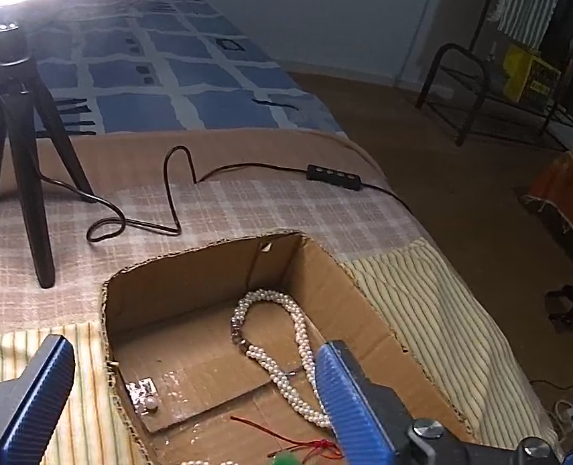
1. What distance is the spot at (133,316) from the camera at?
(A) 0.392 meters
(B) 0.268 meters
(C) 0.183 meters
B
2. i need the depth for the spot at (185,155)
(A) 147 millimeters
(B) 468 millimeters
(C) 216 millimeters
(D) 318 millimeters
B
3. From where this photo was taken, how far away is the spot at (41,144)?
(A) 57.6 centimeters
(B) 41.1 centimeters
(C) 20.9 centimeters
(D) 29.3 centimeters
B
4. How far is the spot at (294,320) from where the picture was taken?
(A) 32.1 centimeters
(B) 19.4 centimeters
A
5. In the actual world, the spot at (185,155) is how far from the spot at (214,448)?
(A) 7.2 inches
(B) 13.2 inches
B
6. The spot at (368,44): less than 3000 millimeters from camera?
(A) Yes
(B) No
A
